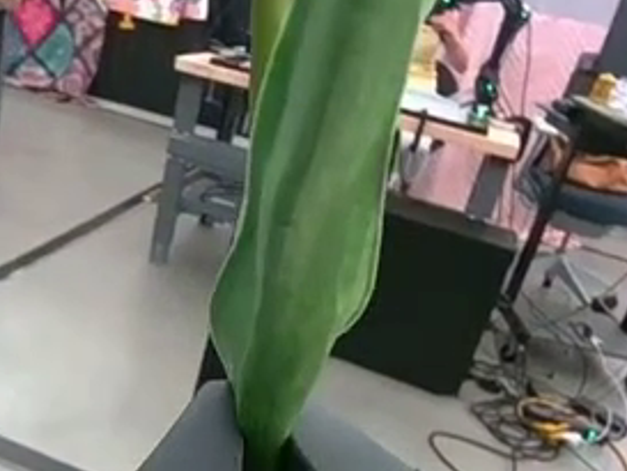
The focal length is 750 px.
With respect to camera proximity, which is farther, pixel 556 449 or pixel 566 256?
pixel 566 256

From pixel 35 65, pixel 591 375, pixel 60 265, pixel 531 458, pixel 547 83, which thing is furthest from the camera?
pixel 35 65

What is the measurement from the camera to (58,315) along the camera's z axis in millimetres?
2401

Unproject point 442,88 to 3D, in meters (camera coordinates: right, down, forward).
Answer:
(0.482, -0.565, 3.067)

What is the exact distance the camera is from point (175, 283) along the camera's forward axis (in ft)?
9.409

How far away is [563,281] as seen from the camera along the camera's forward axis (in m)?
3.759

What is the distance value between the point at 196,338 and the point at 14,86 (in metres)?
3.349

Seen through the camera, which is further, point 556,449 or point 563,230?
point 563,230

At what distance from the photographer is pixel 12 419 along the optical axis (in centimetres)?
184.0

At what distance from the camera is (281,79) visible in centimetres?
8.7

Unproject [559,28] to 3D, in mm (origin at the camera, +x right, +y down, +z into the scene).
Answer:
(1036, -882, 3493)

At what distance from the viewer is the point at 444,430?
2.436 m

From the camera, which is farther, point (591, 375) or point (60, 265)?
point (591, 375)

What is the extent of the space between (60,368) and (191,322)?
1.919ft

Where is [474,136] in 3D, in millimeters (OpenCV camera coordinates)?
(505, -314, 2558)

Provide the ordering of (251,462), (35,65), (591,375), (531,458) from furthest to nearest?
(35,65)
(591,375)
(531,458)
(251,462)

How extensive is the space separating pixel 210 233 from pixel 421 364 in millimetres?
1274

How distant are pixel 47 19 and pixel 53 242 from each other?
2.441m

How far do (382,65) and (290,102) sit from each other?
1.1cm

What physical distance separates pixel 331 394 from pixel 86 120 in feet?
9.939

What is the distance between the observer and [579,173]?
3383 millimetres

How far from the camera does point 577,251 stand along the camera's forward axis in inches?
164.63

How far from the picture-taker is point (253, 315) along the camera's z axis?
9.0 cm
